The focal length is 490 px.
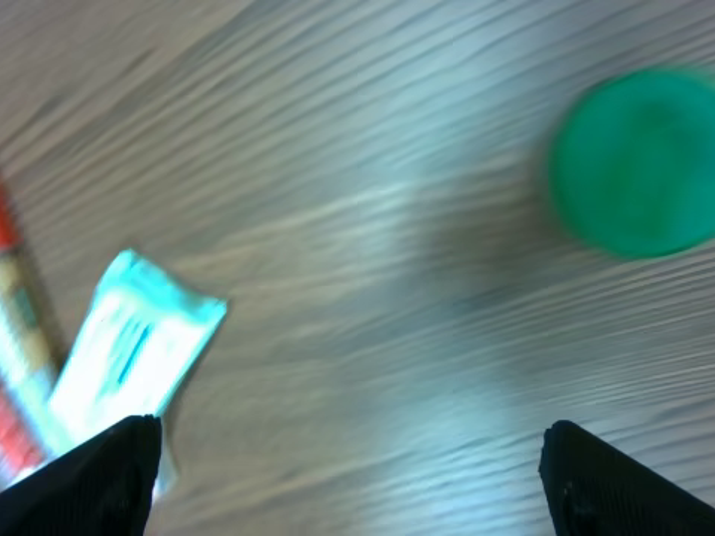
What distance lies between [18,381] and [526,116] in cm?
35.9

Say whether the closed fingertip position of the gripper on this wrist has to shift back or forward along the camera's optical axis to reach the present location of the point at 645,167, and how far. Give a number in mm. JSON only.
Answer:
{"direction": "forward", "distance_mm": 69}

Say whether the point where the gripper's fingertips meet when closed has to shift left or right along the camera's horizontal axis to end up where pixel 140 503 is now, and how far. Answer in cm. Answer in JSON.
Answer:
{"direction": "left", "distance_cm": 3.9}

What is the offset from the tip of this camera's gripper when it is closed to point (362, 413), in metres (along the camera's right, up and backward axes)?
(0.004, -0.057, -0.210)

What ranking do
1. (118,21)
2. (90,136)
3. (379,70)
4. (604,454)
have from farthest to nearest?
(90,136) > (118,21) > (379,70) > (604,454)

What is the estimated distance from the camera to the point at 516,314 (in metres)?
0.269

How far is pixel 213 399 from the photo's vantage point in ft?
1.074

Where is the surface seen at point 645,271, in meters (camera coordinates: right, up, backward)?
(0.149, -0.002, -0.249)

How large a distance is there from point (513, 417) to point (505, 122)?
16.7 centimetres

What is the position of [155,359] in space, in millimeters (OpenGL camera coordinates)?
(-124, -56, -295)

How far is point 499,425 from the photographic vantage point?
287 mm

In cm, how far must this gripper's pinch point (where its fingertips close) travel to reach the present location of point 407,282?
18.7

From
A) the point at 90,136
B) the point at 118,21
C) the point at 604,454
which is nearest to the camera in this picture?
the point at 604,454

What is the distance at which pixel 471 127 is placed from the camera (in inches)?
9.87

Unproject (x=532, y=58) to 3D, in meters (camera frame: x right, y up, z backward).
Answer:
(0.086, 0.103, -0.237)

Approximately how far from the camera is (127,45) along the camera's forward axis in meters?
0.280

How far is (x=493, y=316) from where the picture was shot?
0.272 meters

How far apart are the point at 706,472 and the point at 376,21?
11.97 inches

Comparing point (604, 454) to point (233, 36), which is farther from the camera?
point (233, 36)

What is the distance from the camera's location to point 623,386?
0.872 ft

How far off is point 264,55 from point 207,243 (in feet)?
0.379

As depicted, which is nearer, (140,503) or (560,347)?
(140,503)

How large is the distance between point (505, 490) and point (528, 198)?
0.179 metres

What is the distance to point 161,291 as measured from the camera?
30.2 cm

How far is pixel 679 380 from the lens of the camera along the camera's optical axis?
25.9 cm

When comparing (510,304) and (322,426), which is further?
(322,426)

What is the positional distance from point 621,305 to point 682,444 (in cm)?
8.8
